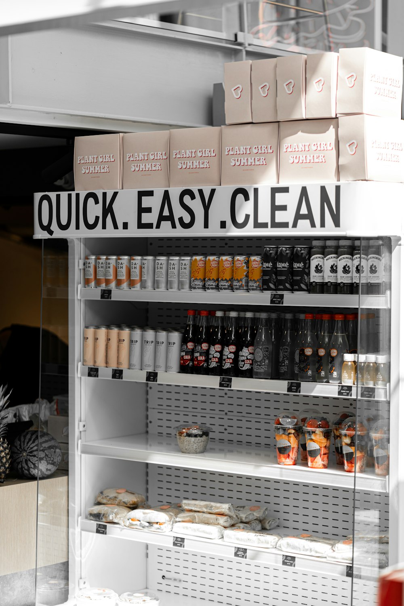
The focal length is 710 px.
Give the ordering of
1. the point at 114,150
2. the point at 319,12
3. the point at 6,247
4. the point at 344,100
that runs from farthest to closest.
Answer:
the point at 6,247 > the point at 319,12 > the point at 114,150 > the point at 344,100

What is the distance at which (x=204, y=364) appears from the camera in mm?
3551

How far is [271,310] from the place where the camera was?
3775 mm

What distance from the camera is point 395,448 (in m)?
3.00

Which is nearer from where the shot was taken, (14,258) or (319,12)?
(319,12)

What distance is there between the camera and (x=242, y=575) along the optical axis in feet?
13.0

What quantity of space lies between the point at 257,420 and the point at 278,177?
1.37m

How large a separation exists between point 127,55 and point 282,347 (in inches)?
76.3

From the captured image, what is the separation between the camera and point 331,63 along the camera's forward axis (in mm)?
2939

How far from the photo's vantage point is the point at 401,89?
10.3ft

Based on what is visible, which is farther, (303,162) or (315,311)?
(315,311)

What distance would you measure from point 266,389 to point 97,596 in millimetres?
1466

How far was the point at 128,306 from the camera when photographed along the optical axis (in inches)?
162

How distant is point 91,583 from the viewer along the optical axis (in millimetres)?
3863

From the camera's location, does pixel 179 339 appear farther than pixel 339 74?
Yes

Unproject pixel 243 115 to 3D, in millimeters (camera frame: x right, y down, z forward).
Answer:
(187, -838, 3186)

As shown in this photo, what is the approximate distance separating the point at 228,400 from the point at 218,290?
0.79 meters

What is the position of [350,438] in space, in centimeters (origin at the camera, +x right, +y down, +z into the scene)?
(66, 61, 321)

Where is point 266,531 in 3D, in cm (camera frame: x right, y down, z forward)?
(33, 117, 364)

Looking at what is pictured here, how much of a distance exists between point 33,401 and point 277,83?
3522mm

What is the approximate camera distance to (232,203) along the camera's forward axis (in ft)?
10.6

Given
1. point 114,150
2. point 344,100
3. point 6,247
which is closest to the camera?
point 344,100

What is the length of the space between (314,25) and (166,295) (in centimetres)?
219
